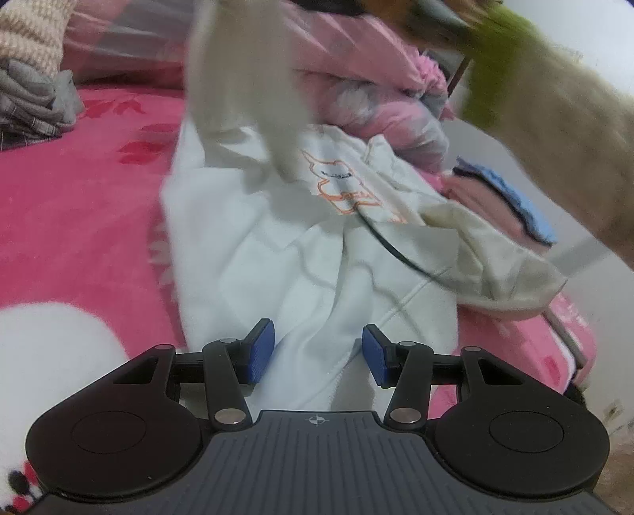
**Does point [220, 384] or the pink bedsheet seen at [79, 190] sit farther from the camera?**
the pink bedsheet seen at [79, 190]

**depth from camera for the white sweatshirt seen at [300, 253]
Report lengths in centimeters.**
19.8 cm

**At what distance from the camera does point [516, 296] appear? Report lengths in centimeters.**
26.9 cm

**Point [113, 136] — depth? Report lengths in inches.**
9.6 in

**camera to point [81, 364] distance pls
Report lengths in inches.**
3.4 in

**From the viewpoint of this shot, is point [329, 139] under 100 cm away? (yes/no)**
yes

